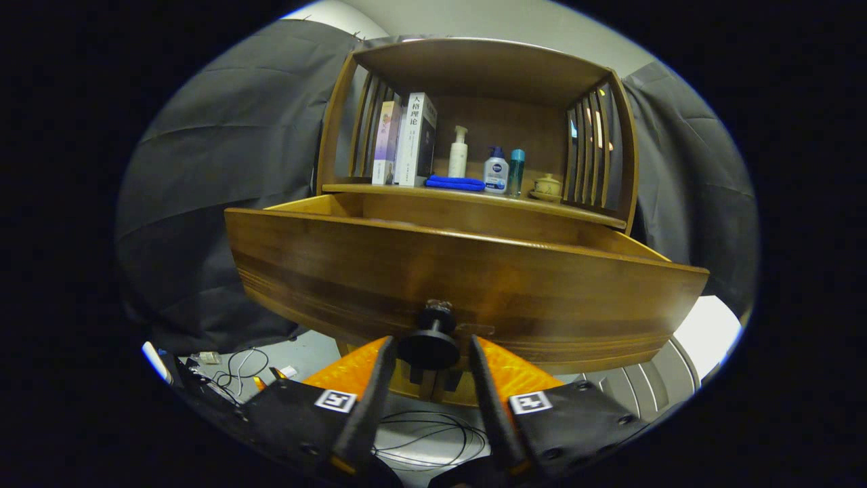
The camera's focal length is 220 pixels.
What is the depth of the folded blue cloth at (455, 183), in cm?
50.6
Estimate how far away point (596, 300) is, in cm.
12.8
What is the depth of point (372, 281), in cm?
15.5
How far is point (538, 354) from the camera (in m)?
0.153
